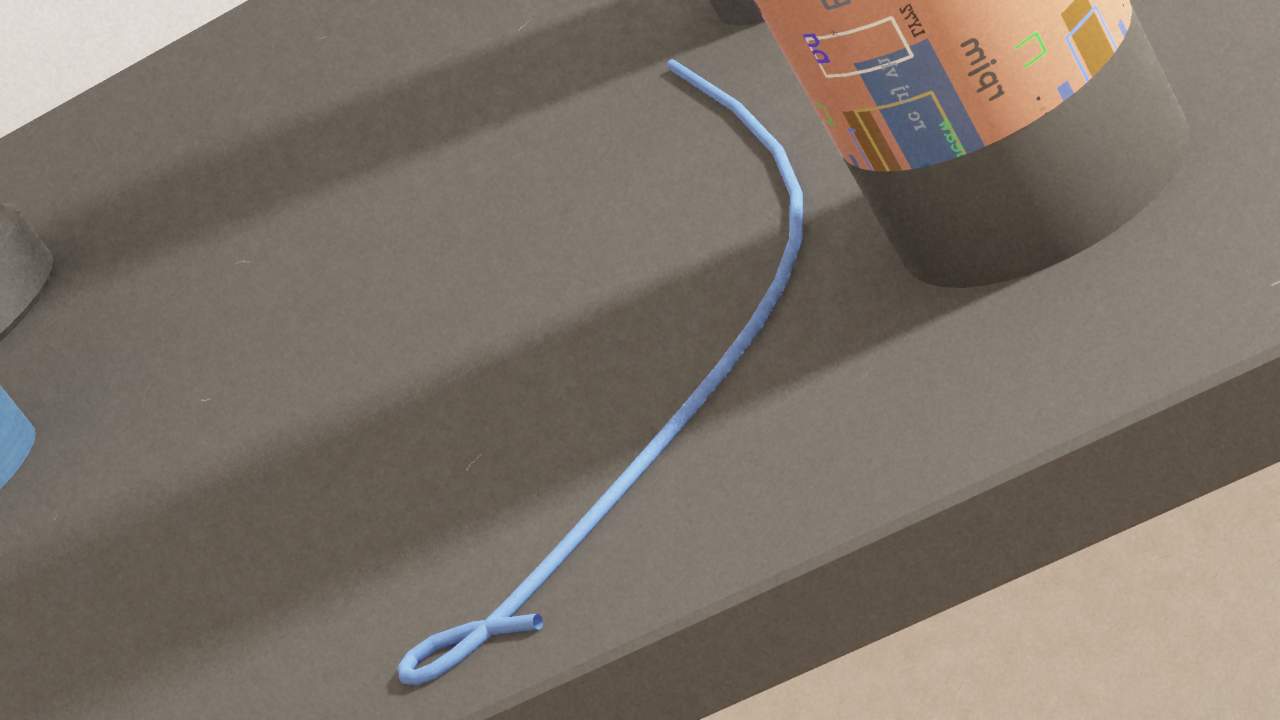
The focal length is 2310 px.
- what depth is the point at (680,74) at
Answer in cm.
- Around 86.0 centimetres.
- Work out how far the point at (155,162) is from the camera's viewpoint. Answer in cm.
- Around 114.3 centimetres.
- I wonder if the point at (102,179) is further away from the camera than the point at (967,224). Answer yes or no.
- Yes.
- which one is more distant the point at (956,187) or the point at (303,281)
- The point at (303,281).
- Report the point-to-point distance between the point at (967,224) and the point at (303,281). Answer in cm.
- Around 36.0 centimetres.
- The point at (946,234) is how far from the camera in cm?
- Around 61.8 centimetres.
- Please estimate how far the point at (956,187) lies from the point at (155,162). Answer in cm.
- Around 62.9 centimetres.
